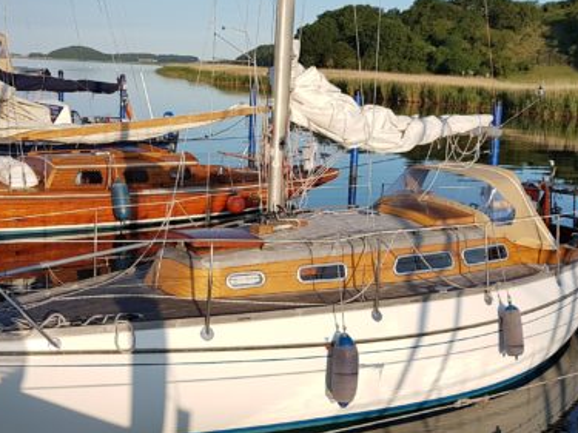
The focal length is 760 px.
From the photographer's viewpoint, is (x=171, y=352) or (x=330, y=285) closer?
(x=171, y=352)

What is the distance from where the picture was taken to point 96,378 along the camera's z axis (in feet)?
25.6

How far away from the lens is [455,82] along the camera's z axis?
61368mm

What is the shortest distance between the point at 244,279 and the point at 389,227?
251cm

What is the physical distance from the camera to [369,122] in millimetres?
11677

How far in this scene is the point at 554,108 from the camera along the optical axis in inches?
2189

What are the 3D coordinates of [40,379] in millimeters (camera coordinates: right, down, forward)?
(-2478, 1634, 7669)

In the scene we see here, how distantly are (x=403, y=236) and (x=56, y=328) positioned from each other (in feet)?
15.1

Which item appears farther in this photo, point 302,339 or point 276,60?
point 276,60

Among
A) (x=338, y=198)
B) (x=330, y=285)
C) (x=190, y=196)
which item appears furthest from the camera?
(x=338, y=198)

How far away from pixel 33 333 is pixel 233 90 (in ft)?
235

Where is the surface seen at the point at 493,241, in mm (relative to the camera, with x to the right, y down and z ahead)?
(2911, 350, 10734)

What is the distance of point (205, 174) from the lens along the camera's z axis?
19955mm

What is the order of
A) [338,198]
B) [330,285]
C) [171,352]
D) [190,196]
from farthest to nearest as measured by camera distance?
[338,198] > [190,196] > [330,285] > [171,352]

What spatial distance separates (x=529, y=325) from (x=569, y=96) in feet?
158

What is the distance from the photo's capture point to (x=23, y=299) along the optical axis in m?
9.09

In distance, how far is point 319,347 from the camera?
850cm

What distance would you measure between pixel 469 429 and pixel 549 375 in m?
2.44

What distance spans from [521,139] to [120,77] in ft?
84.9

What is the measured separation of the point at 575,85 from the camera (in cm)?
5711

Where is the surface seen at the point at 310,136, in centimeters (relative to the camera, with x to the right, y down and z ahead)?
(45, -166, 1582)

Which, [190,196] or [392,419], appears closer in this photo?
[392,419]

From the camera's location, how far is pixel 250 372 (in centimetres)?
831
